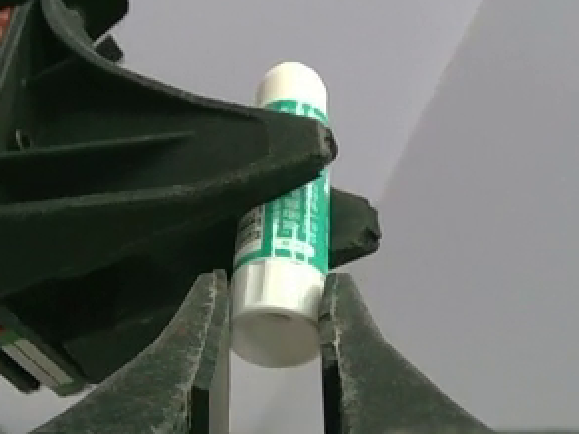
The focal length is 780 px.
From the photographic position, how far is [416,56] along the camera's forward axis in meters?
0.830

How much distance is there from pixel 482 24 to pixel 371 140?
175mm

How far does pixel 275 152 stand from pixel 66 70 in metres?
0.074

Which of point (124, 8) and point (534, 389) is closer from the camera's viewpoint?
point (124, 8)

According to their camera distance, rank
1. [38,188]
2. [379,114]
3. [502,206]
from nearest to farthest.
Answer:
1. [38,188]
2. [502,206]
3. [379,114]

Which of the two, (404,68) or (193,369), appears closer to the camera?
(193,369)

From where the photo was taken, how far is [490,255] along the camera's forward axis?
2.622ft

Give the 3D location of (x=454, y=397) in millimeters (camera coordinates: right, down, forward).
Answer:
(172, 187, 812)

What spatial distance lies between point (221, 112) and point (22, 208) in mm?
46

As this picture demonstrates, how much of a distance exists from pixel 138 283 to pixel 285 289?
0.052 m

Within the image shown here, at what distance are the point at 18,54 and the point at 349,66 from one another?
60.6 cm

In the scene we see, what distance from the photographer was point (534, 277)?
2.486 ft

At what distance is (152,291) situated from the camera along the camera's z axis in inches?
7.08

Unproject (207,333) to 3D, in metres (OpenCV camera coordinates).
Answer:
(-0.012, 0.017, 0.113)

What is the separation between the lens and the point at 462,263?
0.824 m

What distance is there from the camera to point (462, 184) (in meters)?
0.836

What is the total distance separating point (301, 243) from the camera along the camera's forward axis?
0.151 m

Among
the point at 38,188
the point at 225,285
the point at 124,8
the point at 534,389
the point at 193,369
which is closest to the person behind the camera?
the point at 193,369

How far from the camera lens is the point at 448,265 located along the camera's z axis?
83.7 centimetres

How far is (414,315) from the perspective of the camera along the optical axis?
86.3 cm

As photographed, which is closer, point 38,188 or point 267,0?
point 38,188

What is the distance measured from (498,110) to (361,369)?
75.5cm

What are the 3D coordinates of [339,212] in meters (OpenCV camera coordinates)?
(0.011, -0.001, 0.173)
